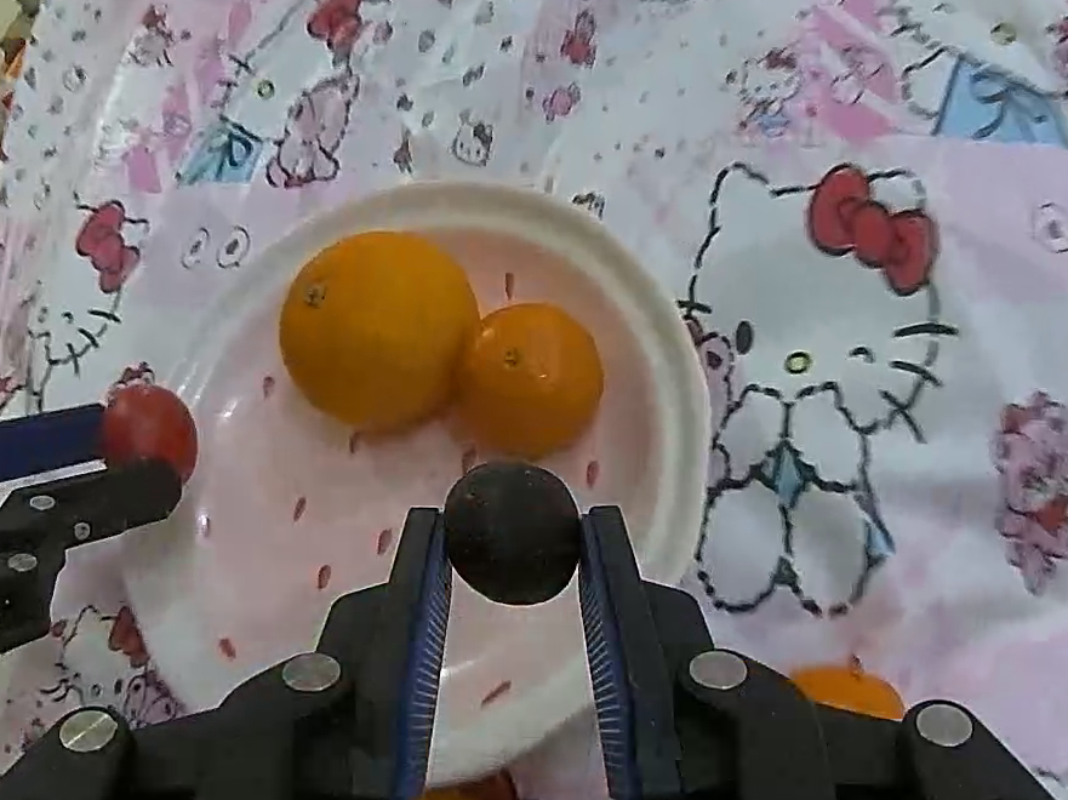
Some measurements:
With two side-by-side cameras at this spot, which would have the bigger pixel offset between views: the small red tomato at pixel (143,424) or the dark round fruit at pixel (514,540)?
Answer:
The dark round fruit.
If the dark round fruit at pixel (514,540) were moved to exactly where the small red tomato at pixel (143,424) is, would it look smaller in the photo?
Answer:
Yes.
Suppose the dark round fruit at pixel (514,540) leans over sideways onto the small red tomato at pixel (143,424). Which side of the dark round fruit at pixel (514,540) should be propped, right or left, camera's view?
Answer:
Left.
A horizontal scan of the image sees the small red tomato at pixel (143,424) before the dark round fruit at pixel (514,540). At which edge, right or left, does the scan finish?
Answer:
Right.
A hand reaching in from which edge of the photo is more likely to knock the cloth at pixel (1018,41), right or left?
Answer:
Right.
